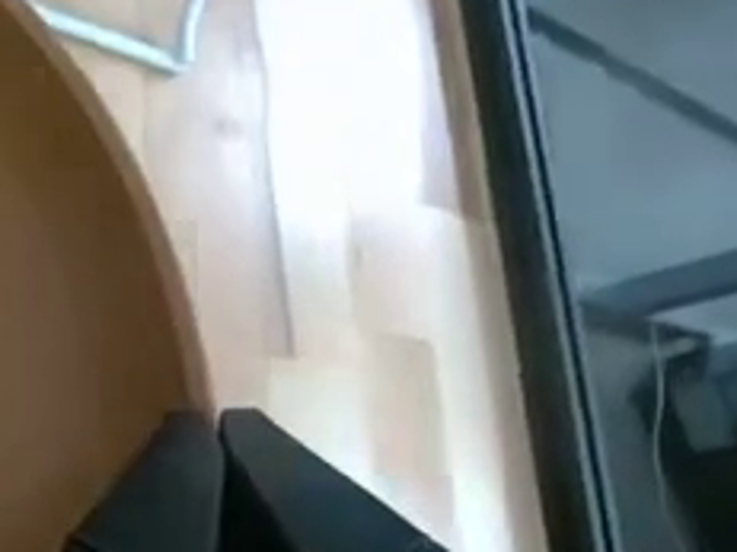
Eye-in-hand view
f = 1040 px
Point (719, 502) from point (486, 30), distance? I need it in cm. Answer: 197.7 cm
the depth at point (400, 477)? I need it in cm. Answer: 35.7 cm
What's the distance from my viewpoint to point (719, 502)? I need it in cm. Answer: 226.2 cm
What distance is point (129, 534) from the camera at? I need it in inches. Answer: 2.9 in
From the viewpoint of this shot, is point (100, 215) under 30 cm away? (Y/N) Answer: Y
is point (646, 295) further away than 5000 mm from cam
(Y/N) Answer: N
